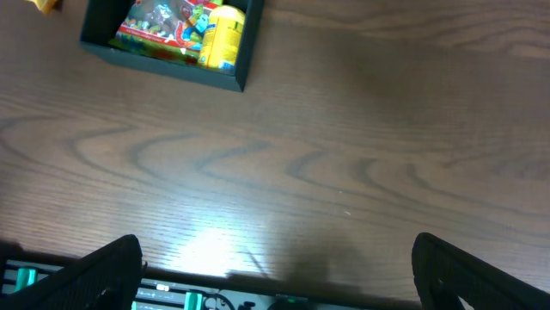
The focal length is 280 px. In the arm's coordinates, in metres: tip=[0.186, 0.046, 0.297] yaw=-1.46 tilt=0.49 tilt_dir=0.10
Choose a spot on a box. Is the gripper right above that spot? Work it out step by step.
Box: at (98, 22)
Going straight down, the gripper lands at: (273, 191)
Gap right in the picture ≈ -0.228 m
Gap up in the picture ≈ 0.221 m
Picture right, in the arm's axes = (cos(yaw), sin(yaw)) = (cos(-1.46), sin(-1.46)) = (0.111, -0.994)
Picture up, in the arm's axes = (-sin(yaw), cos(yaw)) = (0.994, 0.111)
Move = gap right × picture right + gap up × picture up = -0.228 × (0.111, -0.994) + 0.221 × (0.994, 0.111) = (0.194, 0.251) m
Target = tip + move = (0.186, 0.046) + (0.194, 0.251) = (0.380, 0.297) m
Length of the move = √(0.194² + 0.251²) = 0.317 m
Lined up (within 0.02 m)? 0.317 ≥ 0.02, so no
